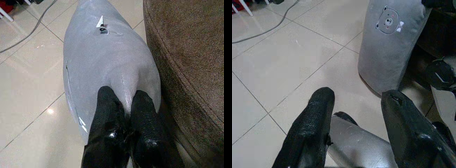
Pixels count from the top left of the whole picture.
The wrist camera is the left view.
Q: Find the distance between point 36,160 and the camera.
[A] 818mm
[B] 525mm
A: B
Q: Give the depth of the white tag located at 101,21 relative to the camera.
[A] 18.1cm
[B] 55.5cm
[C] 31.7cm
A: A
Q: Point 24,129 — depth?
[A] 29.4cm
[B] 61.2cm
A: B
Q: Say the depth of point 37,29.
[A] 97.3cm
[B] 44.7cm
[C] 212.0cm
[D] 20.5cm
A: A
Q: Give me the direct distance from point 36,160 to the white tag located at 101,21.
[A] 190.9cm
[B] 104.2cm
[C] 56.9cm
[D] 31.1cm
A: C
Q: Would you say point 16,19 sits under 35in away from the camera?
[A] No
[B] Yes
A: A
